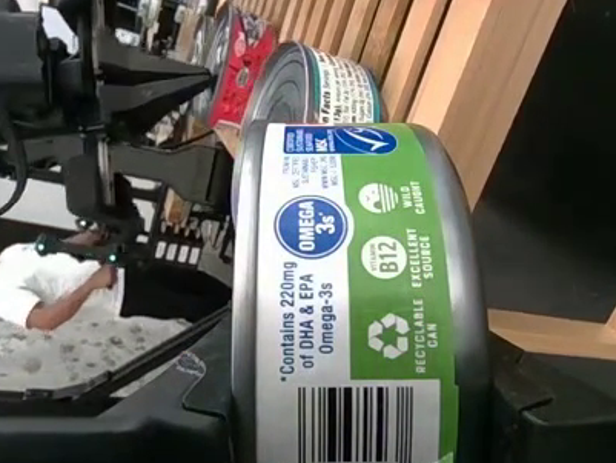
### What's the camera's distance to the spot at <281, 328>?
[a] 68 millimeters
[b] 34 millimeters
a

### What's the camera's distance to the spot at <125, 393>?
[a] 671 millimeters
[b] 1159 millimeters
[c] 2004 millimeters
a

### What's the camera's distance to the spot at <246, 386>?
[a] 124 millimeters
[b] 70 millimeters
b

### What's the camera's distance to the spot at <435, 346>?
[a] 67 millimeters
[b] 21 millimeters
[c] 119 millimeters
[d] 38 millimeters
a

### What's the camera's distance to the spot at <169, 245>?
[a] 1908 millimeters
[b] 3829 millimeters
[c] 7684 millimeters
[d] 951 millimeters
a

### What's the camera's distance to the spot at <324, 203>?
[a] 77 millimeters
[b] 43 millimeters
a

